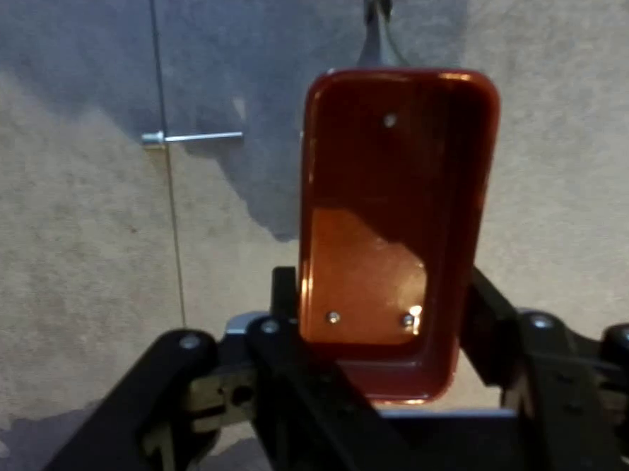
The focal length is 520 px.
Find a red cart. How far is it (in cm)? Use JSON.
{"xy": [398, 208], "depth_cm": 14.1}
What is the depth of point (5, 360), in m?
0.244
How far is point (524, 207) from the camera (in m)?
0.211
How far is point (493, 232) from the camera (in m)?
0.215
